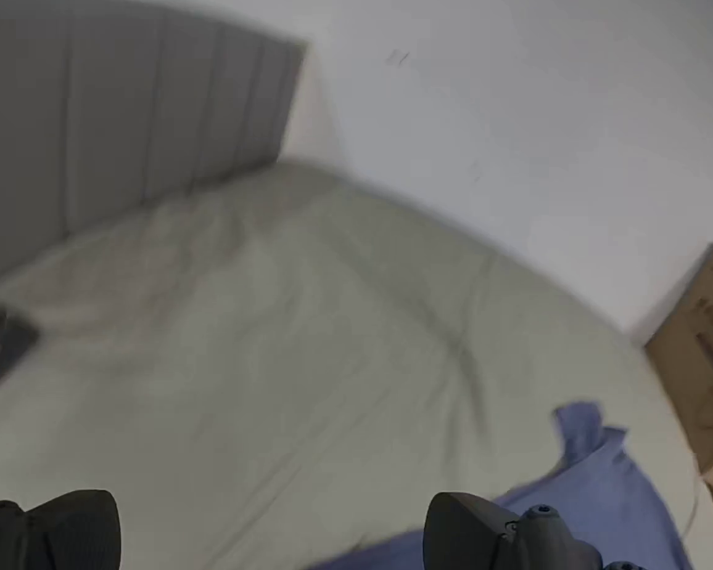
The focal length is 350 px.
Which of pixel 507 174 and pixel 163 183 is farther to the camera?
pixel 507 174

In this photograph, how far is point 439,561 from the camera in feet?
0.262

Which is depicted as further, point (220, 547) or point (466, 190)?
point (466, 190)

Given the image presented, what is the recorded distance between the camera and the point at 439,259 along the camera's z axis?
0.758 m

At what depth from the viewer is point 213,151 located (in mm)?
670

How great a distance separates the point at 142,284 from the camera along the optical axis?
36.7cm

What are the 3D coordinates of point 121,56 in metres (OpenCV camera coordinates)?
(-0.286, -0.328, 0.338)

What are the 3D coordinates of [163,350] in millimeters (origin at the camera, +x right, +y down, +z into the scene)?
(-189, 62, 305)

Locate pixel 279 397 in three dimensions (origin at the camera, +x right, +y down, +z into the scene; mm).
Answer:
(-72, 108, 316)

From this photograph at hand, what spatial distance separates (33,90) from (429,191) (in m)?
1.026

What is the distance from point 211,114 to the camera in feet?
1.989

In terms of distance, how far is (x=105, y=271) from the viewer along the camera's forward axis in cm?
36.1

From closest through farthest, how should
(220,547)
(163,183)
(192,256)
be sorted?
(220,547) → (192,256) → (163,183)

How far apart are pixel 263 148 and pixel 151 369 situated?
767 mm

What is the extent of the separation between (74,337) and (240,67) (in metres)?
0.628

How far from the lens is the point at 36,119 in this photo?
0.845ft

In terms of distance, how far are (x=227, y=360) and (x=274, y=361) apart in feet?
0.160

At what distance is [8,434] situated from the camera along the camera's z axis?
0.163 meters

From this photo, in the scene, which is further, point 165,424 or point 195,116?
point 195,116

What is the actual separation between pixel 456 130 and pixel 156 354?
100.5cm

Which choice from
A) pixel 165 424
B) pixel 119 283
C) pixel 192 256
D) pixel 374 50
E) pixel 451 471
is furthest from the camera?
pixel 374 50

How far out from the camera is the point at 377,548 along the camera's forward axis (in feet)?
0.748

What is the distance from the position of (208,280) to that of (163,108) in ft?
1.033
